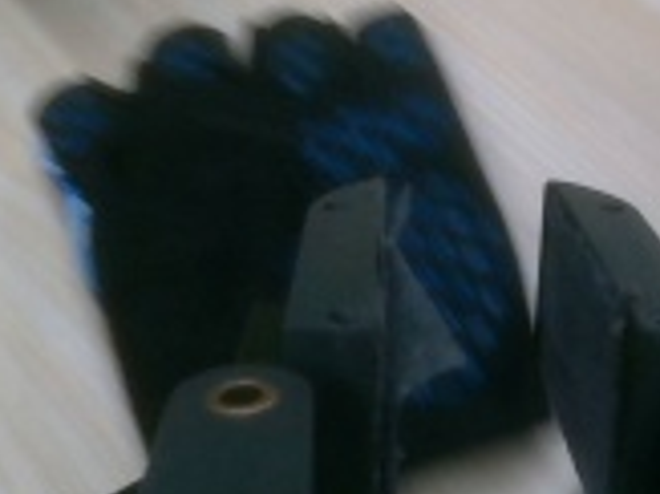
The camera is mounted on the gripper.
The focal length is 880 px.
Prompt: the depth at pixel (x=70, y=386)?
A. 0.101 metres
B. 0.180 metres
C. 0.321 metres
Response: B

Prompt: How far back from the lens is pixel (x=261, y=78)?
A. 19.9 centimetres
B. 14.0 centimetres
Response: A

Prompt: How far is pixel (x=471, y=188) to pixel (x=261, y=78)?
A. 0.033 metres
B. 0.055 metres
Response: B

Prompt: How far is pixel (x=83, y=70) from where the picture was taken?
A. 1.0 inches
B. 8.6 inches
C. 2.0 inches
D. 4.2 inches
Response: B

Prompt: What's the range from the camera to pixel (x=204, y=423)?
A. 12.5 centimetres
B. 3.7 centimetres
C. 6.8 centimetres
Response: C

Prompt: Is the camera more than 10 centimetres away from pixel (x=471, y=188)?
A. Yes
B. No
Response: A

